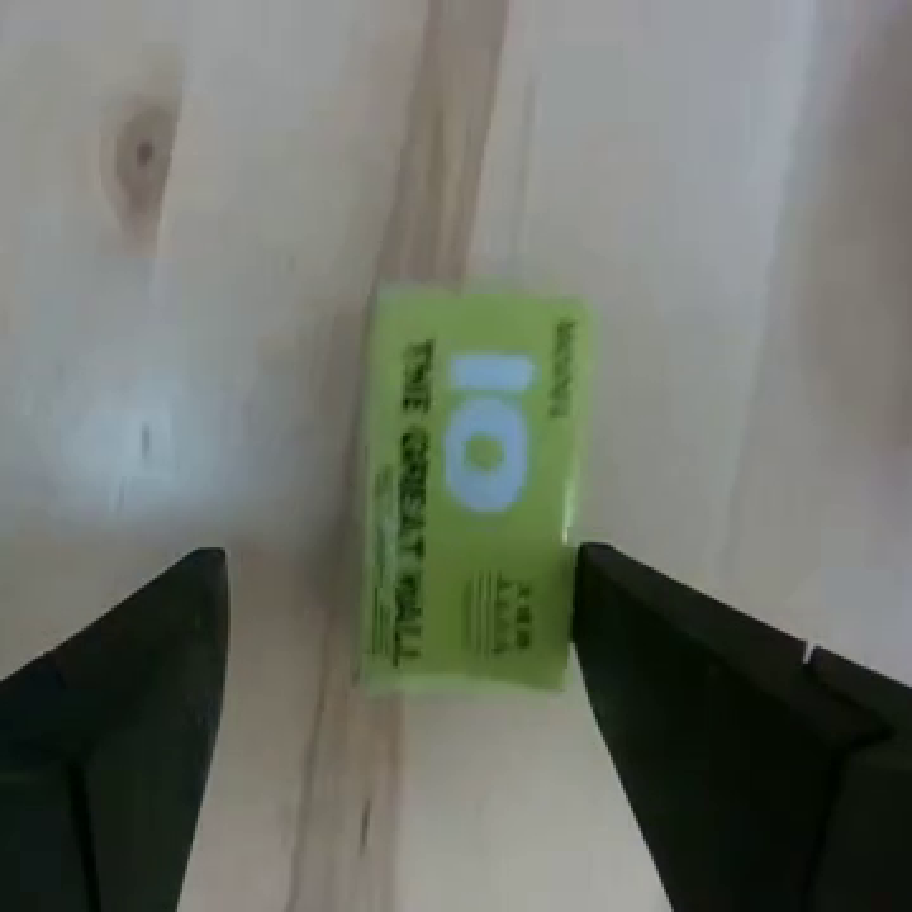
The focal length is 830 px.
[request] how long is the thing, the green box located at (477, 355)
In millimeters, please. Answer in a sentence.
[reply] I make the green box located at (477, 355) about 49 mm.
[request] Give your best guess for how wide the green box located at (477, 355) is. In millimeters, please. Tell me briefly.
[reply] About 26 mm across.
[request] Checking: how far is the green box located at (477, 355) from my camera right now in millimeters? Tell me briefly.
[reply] Roughly 102 mm from the viewpoint.
